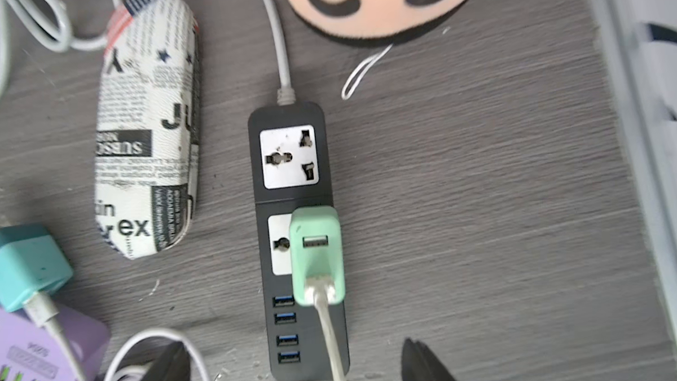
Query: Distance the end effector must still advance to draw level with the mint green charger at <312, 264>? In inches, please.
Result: 3 inches
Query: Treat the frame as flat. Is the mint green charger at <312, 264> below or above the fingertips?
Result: above
